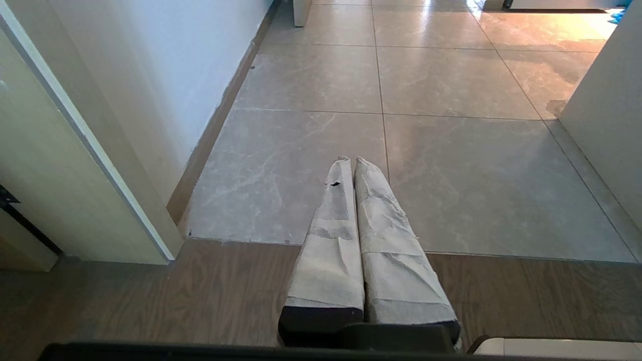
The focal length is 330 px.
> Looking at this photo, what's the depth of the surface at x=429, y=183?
39.7 inches
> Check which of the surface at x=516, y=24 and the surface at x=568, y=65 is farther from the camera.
the surface at x=516, y=24
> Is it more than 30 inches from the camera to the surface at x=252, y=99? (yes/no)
yes
